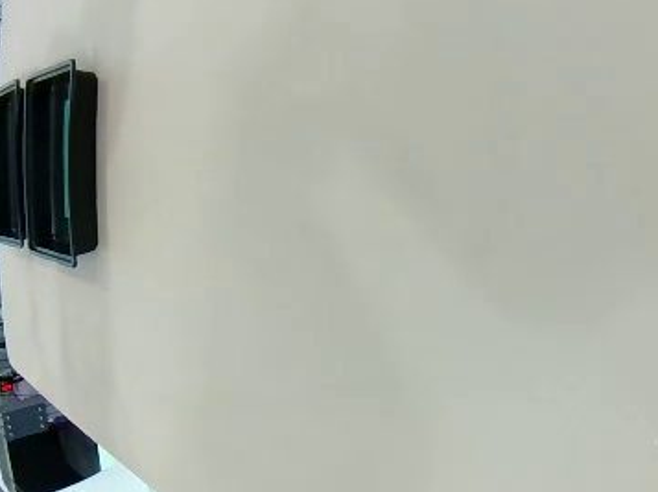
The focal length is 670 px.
What's the distance to the point at (494,69) from the camera position?
(A) 0.292 meters
(B) 0.173 meters
Answer: A
What distance separates the point at (524,295) from the camera?
(A) 0.427 meters
(B) 0.134 meters
(C) 0.291 meters
(D) 0.198 meters
Answer: C
I'm wondering how far the point at (203,295) is from the point at (524,295).
(A) 0.565 meters
(B) 0.263 meters
Answer: B
Which one is closer up, the point at (67,246) or the point at (190,454)?
(A) the point at (190,454)
(B) the point at (67,246)
Answer: A
How far is the point at (609,463) from where the picture was taken?
(A) 0.263 meters
(B) 0.136 meters
(C) 0.506 meters
(D) 0.071 meters
Answer: A
What's the depth to the point at (373,201)?
(A) 0.353 meters
(B) 2.892 meters
(C) 1.434 meters
(D) 0.711 meters
Answer: A
Where along the depth axis is the point at (203,295), counting from the camera?
(A) 0.480 meters
(B) 0.275 meters
Answer: A
